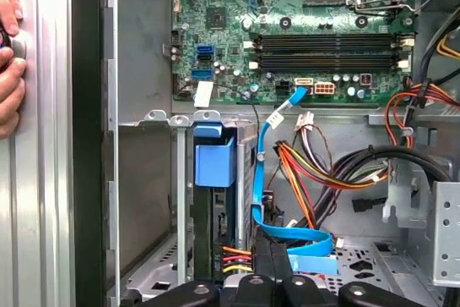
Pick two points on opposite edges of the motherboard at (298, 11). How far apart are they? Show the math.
Actual size ≈ 24.4 cm
Opposite edges: (173, 9), (415, 14)
Size in pixels = sqrt((415 - 173)^2 + (14 - 9)^2) = 242 px
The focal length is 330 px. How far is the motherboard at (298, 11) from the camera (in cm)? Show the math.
Depth = focal length * actual size / size in pixels = 330 * 24.4 / 242 = 33.3 cm
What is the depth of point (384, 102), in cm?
33.1
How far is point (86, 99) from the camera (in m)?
0.205
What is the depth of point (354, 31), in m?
0.331
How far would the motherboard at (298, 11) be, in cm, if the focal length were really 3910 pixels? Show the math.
Depth = focal length * actual size / size in pixels = 3910 * 24.4 / 242 = 394.2 cm
